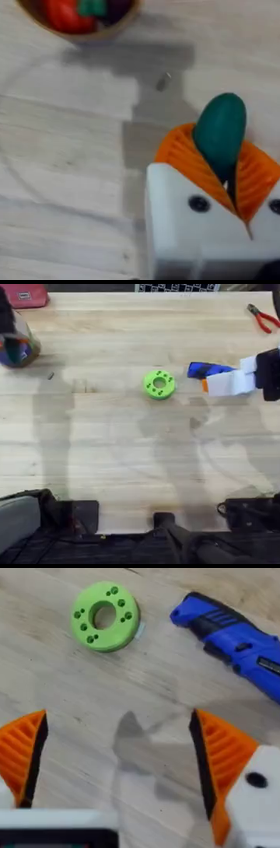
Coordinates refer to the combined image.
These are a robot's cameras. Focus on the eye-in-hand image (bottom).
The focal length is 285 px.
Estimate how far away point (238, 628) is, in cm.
30.9
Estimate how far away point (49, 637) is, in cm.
40.6
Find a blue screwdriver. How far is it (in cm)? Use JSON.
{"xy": [258, 656], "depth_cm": 30.1}
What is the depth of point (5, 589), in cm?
42.4
